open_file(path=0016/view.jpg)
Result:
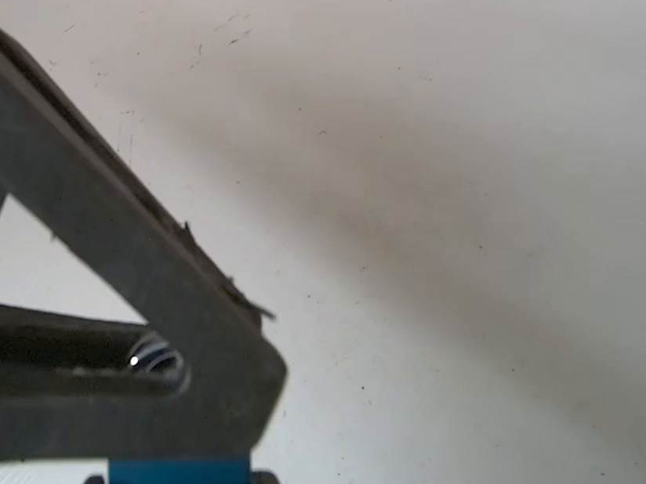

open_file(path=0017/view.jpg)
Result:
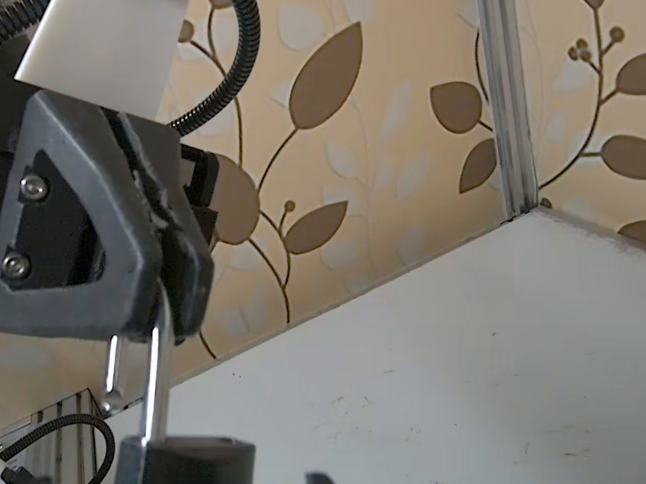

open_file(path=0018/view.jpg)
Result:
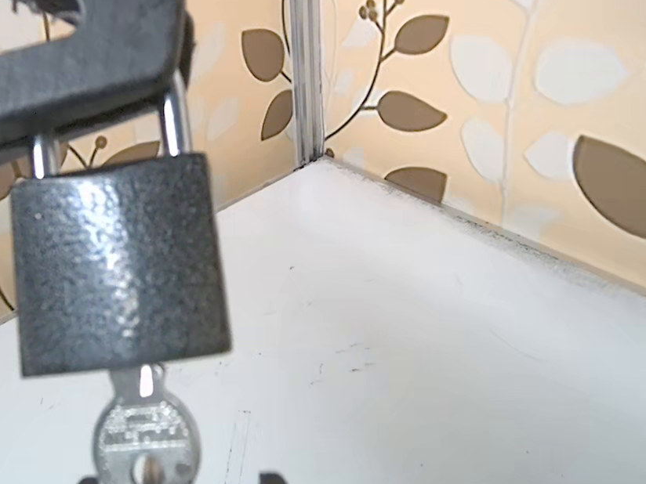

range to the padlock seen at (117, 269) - 7.0 cm.
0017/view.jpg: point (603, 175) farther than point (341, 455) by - 23.2 cm.
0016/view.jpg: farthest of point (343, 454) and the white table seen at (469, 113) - The white table seen at (469, 113).
